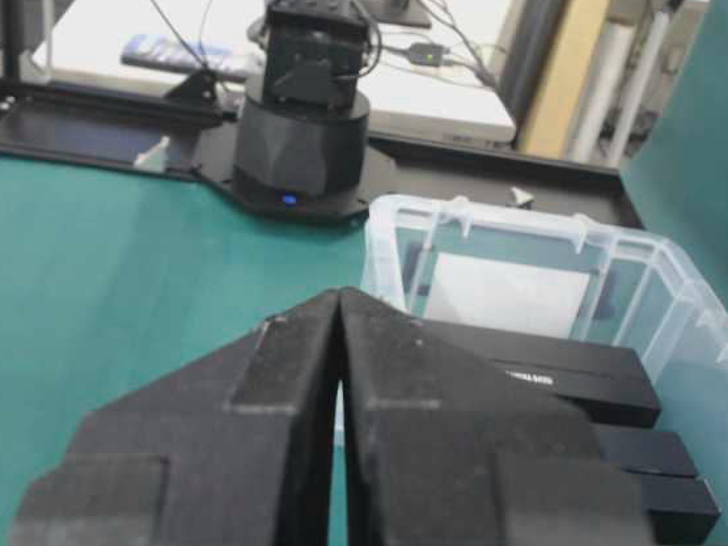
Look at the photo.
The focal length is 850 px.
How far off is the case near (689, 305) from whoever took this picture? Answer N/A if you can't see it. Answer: From the viewpoint of this photo, the case near (689, 305) is 476 mm away.
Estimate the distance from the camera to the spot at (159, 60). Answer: Measured from the camera, the spot at (159, 60) is 1125 mm away.
